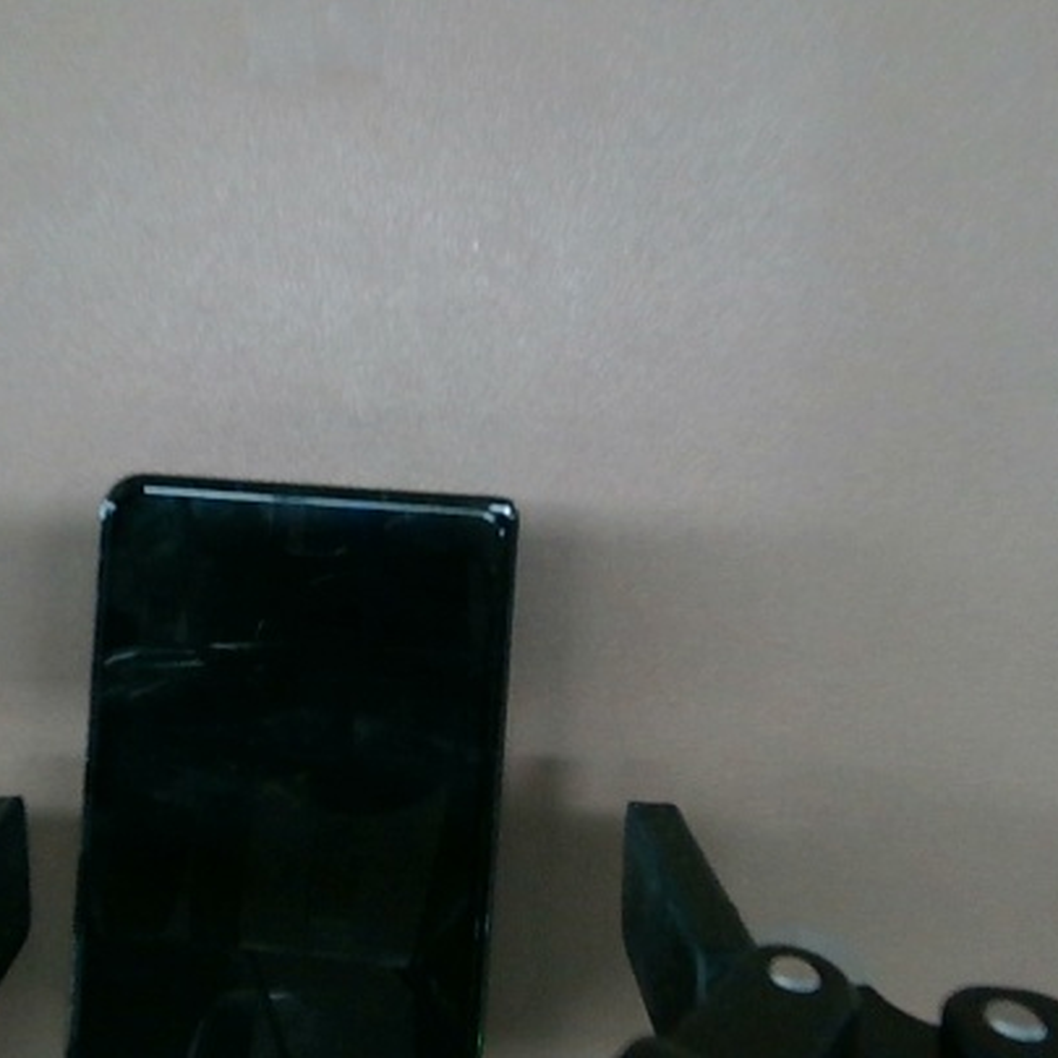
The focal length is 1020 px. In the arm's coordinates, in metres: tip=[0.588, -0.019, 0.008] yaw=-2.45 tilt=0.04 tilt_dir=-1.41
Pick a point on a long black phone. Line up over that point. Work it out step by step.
Long black phone: pixel (299, 758)
Where the gripper would land: (328, 825)
Offset right in the image: about -0.005 m
Offset up in the image: about 0.012 m
Image right, in the arm's axes = (cos(yaw), sin(yaw)) = (cos(-2.45), sin(-2.45)) = (-0.770, -0.638)
Image up, in the arm's axes = (-sin(yaw), cos(yaw)) = (0.638, -0.770)
Move = offset right * image right + offset up * image up = -0.005 * (-0.770, -0.638) + 0.012 * (0.638, -0.770) = (0.012, -0.006) m
Goal = tip + move = (0.588, -0.019) + (0.012, -0.006) = (0.600, -0.025) m
Length of the move = sqrt(0.012^2 + (-0.006)^2) = 0.013 m
Lined up before the move (within 0.02 m)? 0.013 < 0.02, so yes
